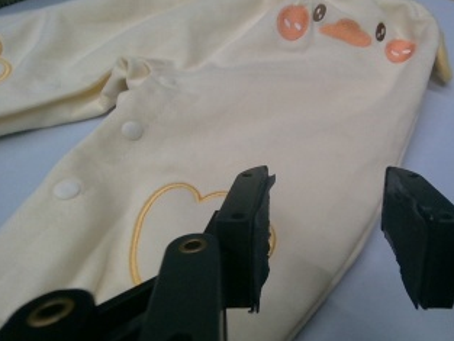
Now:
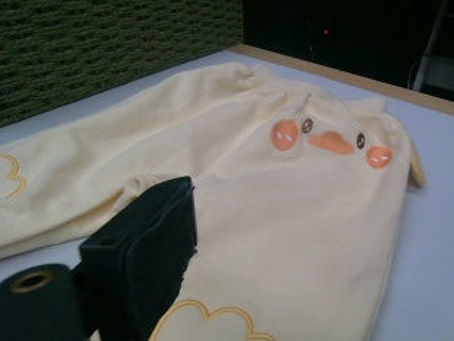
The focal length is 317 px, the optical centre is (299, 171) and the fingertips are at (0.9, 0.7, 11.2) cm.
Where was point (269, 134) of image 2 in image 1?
[275, 21]
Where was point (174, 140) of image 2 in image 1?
[170, 25]
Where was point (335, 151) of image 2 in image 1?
[350, 42]
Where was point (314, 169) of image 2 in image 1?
[324, 60]
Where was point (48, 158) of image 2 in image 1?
[34, 42]
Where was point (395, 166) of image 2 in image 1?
[417, 60]
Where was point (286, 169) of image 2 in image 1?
[293, 60]
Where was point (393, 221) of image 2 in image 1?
[410, 114]
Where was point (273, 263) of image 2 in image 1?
[273, 152]
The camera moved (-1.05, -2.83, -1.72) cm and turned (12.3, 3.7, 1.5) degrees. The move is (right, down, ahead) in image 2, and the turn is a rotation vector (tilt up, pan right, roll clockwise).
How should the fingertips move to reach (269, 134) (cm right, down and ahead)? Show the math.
Same point in image 1: (275, 21)
Lens distortion: small
Without the rotation = (275, 21) rotated by (-12.3, -3.7, -1.5) degrees = (254, 98)
Shift in y = 98 - 134 = -36 px
Pixels from centre = 98 - 171 = -73 px
Depth = (focal length * move down - pixels from centre * move ahead) / shift = (317 * (-2.83) - (-73) * (-1.72)) / (-36) = (-897.11 - 125.56) / (-36) = -1022.67 / (-36) = 28.4 cm
Right of the camera = (x - centre x) * depth / focal length = (269 - 299) * 28.4 / 317 = -2.7 cm
Down from the camera = (y - centre y) * depth / focal length = (134 - 171) * 28.4 / 317 = -3.3 cm
Offset = (right, down, depth) - fingertips = (-2.7, -3.3, 28.4) - (0.9, 0.7, 11.2) = (-3.6, -4.0, 17.2) cm
Between the fingers? no
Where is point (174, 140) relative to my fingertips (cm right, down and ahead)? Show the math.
Same point in image 1: (170, 25)
Lens distortion: small
Without the rotation = (170, 25) rotated by (-12.3, -3.7, -1.5) degrees = (153, 102)
Shift in y = 102 - 140 = -38 px
Pixels from centre = 102 - 171 = -69 px
Depth = (focal length * move down - pixels from centre * move ahead) / shift = (317 * (-2.83) - (-69) * (-1.72)) / (-38) = (-897.11 - 118.68) / (-38) = -1015.79 / (-38) = 26.7 cm
Right of the camera = (x - centre x) * depth / focal length = (174 - 299) * 26.7 / 317 = -10.5 cm
Down from the camera = (y - centre y) * depth / focal length = (140 - 171) * 26.7 / 317 = -2.6 cm
Offset = (right, down, depth) - fingertips = (-10.5, -2.6, 26.7) - (0.9, 0.7, 11.2) = (-11.4, -3.3, 15.5) cm
Between the fingers? no
